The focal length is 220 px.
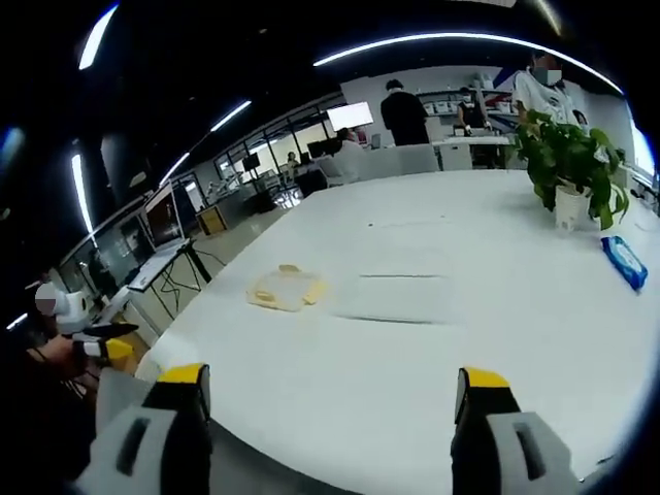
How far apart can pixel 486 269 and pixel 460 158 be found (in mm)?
2521

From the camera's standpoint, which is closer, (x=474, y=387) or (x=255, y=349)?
(x=474, y=387)

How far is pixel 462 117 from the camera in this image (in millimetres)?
2573

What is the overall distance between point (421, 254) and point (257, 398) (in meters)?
0.402

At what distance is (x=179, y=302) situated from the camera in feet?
7.533

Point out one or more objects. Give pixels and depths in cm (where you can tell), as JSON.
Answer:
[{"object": "blue packet", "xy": [624, 262]}, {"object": "container", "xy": [284, 290], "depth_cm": 45.7}, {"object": "clear flat lid", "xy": [396, 299]}, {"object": "potted plant", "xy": [565, 170]}]

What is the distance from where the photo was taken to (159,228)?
689mm

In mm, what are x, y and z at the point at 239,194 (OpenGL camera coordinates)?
(-2206, 1672, -4719)

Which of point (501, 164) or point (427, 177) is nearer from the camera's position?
point (427, 177)

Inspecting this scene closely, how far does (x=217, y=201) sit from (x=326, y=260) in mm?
5005

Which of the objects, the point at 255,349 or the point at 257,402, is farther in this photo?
the point at 255,349

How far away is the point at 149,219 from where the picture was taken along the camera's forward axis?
0.705 m

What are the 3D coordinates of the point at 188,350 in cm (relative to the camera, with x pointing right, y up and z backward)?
(-32.7, -19.8, -38.9)

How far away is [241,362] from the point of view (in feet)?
1.072

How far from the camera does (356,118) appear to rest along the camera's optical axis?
96.04 inches

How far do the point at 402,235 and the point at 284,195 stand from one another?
4.786 m

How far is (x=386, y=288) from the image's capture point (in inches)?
14.90

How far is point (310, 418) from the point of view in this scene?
0.715ft
